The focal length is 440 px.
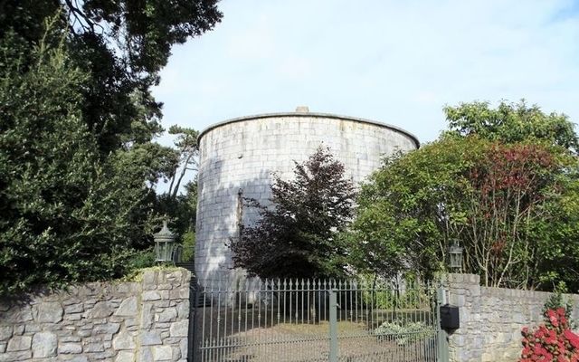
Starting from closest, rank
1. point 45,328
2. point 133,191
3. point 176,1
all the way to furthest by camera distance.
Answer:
point 45,328 < point 133,191 < point 176,1

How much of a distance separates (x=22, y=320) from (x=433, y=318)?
20.4 ft

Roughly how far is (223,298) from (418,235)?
9.07 meters

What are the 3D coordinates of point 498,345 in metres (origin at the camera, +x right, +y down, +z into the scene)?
(3.82, 3.01, 8.06)

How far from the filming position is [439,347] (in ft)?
24.9

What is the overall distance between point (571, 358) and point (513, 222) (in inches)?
107

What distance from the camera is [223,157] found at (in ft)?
55.0

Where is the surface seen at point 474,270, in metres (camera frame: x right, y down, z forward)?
(4.03, 1.94, 9.59)

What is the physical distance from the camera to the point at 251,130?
16.3m

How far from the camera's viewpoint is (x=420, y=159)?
9094 mm

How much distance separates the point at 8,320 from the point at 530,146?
9698 mm

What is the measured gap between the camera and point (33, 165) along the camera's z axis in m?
5.36

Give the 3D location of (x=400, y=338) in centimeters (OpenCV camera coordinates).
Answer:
(203, 290, 808)

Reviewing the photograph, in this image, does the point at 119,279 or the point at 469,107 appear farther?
the point at 469,107

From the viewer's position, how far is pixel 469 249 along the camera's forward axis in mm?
9453

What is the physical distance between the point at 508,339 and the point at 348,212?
4.75 metres

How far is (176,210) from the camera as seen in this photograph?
1079 inches

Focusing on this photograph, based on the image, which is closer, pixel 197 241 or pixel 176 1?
pixel 176 1

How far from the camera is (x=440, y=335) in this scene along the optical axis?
7582 millimetres

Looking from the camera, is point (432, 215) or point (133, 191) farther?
point (432, 215)

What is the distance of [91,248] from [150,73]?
16.1ft

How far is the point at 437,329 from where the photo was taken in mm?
7598

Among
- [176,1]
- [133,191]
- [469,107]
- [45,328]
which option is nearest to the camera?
[45,328]
